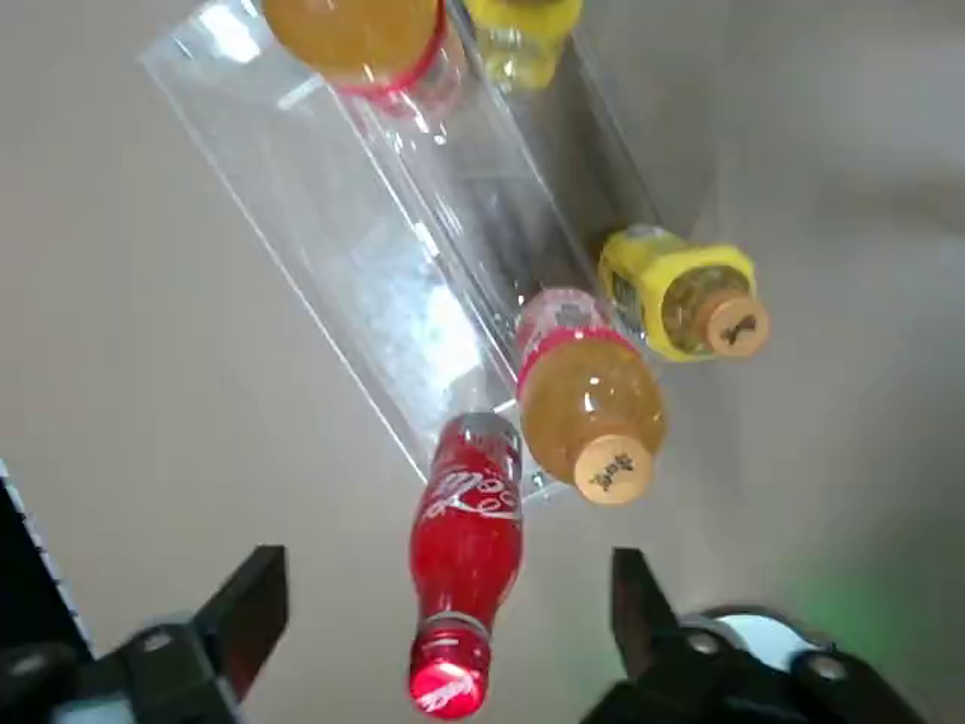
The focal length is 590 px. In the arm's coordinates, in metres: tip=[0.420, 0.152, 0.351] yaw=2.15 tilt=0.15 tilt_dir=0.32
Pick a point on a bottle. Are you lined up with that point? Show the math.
Bottle: at (591, 408)
Where the gripper would land: (498, 316)
Offset right in the picture ≈ 0.046 m
Offset up in the picture ≈ 0.012 m, ignoring height (the point only appears below the landing spot because of the viewpoint)
Picture right, in the arm's axes = (cos(yaw), sin(yaw)) = (cos(2.15), sin(2.15)) = (-0.547, 0.837)
Picture up, in the arm's axes = (-sin(yaw), cos(yaw)) = (-0.837, -0.547)
Move = offset right × picture right + offset up × picture up = 0.046 × (-0.547, 0.837) + 0.012 × (-0.837, -0.547) = (-0.035, 0.032) m
Goal = tip + move = (0.420, 0.152) + (-0.035, 0.032) = (0.385, 0.184) m
Distance to move = √((-0.035)² + 0.032²) = 0.047 m
Lined up (within 0.02 m)? 0.047 ≥ 0.02, so no
